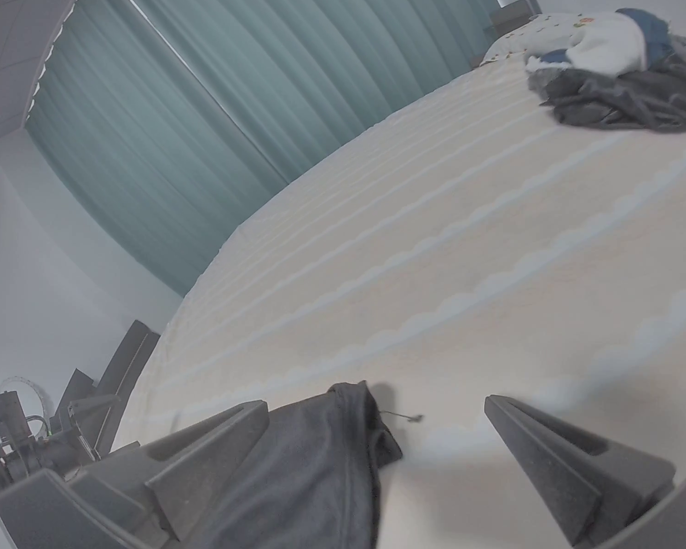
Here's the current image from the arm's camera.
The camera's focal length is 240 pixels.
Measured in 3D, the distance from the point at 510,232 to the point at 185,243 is 86.5 in.
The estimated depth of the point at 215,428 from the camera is 2.6 in.
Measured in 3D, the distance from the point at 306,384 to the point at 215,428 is 4.8 in.
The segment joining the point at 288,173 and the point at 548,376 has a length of 64.0 in.
